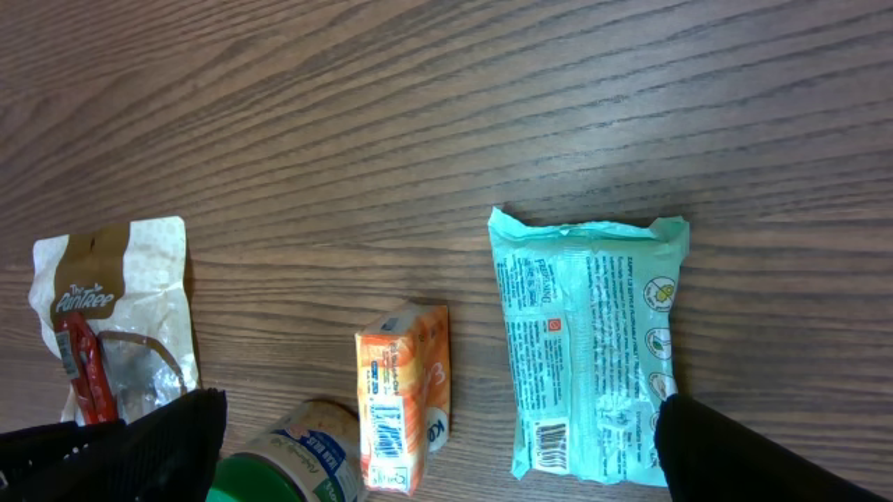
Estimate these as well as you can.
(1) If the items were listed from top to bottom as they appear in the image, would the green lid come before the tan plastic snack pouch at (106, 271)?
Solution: no
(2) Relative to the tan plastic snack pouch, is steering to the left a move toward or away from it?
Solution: toward
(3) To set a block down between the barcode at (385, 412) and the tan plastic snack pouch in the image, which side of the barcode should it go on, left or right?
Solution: left
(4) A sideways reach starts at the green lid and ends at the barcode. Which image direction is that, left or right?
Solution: right
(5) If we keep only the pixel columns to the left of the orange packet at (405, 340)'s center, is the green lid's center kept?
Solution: yes
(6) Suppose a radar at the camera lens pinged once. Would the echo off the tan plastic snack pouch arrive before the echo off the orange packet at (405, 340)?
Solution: no
